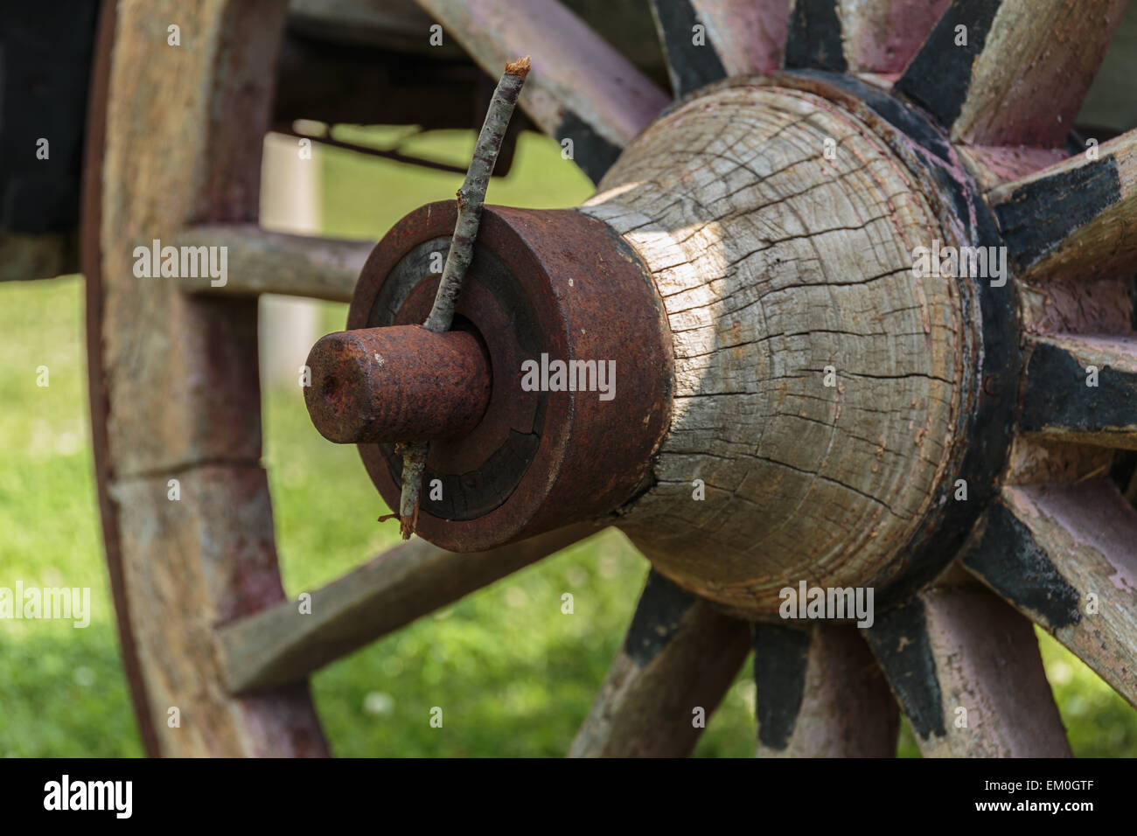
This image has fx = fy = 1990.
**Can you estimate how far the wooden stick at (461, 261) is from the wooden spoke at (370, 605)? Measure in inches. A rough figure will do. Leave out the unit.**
15

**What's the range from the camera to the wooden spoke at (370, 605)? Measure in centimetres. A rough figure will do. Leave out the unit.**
119

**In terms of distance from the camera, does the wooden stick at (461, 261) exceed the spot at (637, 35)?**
No

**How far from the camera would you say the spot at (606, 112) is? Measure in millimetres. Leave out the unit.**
1098

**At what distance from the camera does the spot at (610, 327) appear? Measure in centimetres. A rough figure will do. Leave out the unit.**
87

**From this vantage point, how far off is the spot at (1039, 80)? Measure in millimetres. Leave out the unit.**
965

